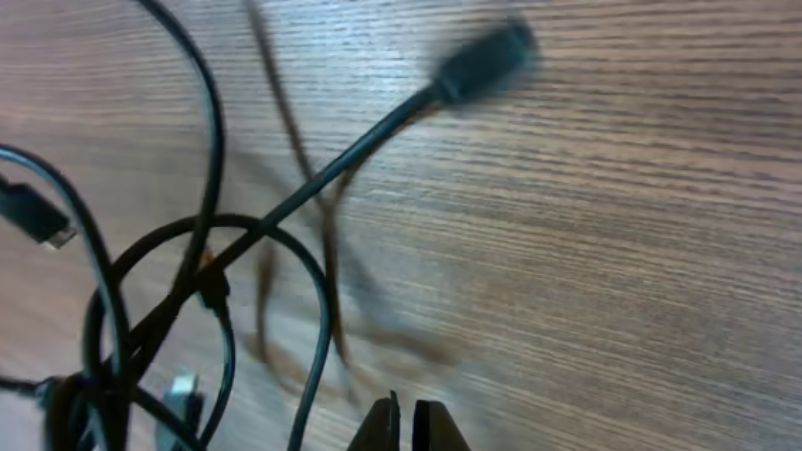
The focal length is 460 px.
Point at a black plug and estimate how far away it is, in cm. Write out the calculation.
Position in the image: (481, 70)
Opposite edges: (438, 95), (533, 37)
Size in the image = √((533 − 438)² + (95 − 37)²) = 111 px
Real size ≈ 3.5 cm
Depth = focal length × real size ÷ size in the image = 460 × 3.5 ÷ 111 = 14.5 cm
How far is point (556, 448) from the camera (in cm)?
17.5
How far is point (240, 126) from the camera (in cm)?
20.1
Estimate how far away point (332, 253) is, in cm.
19.8
